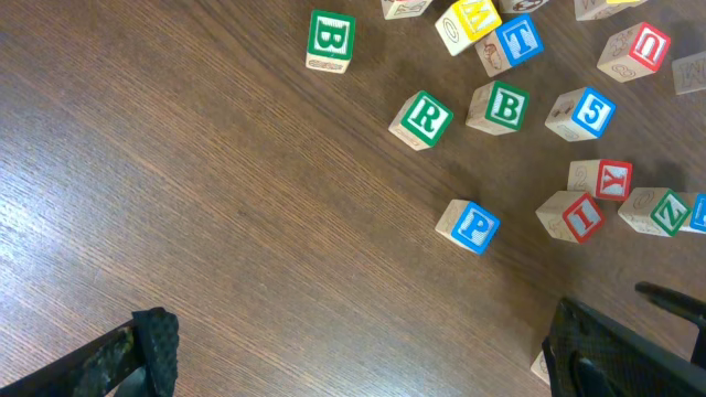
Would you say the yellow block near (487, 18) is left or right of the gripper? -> right
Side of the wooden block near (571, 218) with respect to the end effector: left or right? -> right
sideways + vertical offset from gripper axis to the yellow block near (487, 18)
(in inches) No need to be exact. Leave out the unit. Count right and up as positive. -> 4, 3
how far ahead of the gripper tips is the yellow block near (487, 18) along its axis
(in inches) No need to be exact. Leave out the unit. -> 9
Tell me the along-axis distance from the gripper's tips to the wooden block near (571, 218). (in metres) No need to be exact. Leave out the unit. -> 0.17
